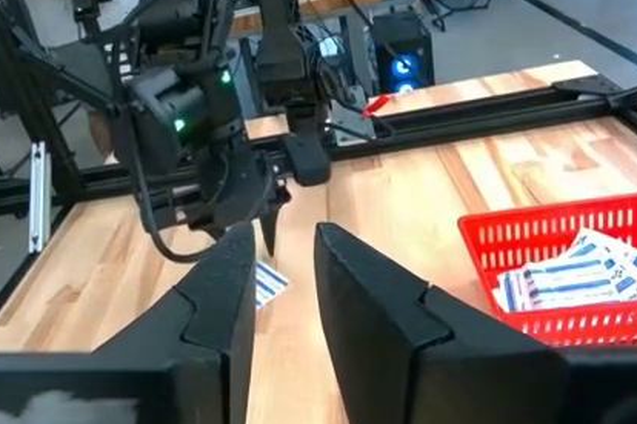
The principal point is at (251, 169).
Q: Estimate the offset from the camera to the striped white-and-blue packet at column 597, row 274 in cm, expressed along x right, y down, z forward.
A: (25.9, 8.1, 36.5)
